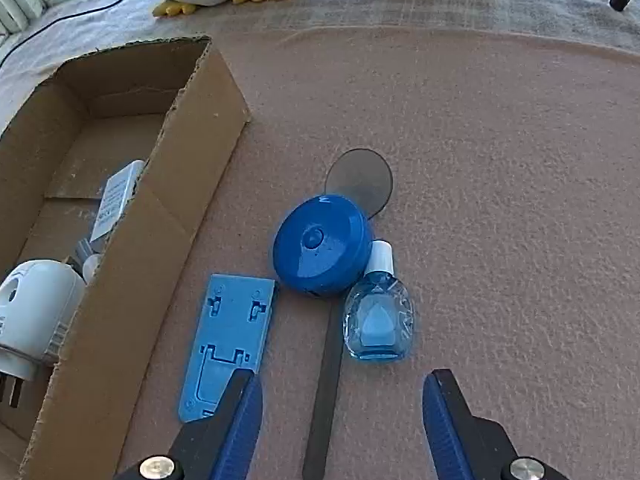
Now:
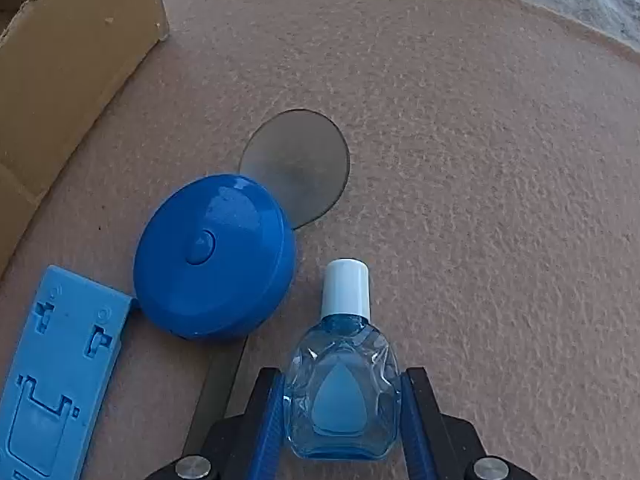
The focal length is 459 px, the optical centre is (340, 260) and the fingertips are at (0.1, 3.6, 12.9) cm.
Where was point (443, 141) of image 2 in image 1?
[450, 148]
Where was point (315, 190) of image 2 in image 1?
[374, 196]
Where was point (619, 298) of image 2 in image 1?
[590, 220]
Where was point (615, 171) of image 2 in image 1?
[574, 138]
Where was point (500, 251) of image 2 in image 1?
[499, 208]
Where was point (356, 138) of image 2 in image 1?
[394, 160]
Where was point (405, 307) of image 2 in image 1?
[444, 253]
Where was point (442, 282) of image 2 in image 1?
[464, 234]
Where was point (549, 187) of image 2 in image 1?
[527, 161]
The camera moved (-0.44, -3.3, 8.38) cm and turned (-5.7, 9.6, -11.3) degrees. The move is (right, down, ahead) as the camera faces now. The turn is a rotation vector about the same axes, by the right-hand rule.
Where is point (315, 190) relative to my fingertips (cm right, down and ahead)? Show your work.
In image 1: (374, 196)
Lens distortion: small
Without the rotation = (374, 196) rotated by (5.7, -9.6, 11.3) degrees = (314, 149)
Parallax in y = 149 - 190 = -41 px
Pixels from centre = 149 - 260 = -111 px
Depth = (focal length · move down - pixels from centre · move ahead) / parallax = (459 · (-3.3) - (-111) · 8.38) / (-41) = (-1514.7 - (-930.18)) / (-41) = -584.52 / (-41) = 14.3 cm
Right of the camera = (x - centre x) · depth / focal length = (315 - 340) · 14.3 / 459 = -0.8 cm
Down from the camera = (y - centre y) · depth / focal length = (190 - 260) · 14.3 / 459 = -2.2 cm
Offset = (right, down, depth) - fingertips = (-0.8, -2.2, 14.3) - (0.1, 3.6, 12.9) = (-0.9, -5.8, 1.4) cm
Is that point where the fingertips would close? no
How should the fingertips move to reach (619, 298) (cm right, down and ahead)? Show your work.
In image 1: (590, 220)
Lens distortion: large, but it mostly cancels out here
Without the rotation = (590, 220) rotated by (5.7, -9.6, 11.3) degrees = (507, 218)
Parallax in x = 507 - 619 = -112 px
Pixels from centre = 507 - 340 = 167 px
Depth = (focal length · move right - pixels from centre · move ahead) / parallax = (459 · (-0.44) - 167 · 8.38) / (-112) = (-201.96 - 1399.46) / (-112) = -1601.42 / (-112) = 14.3 cm
Right of the camera ≈ 10.1 cm
Down from the camera ≈ 1.4 cm
Offset = (right, down, depth) - fingertips = (10.1, 1.4, 14.3) - (0.1, 3.6, 12.9) = (10.0, -2.2, 1.4) cm
Is that point where the fingertips would close? no
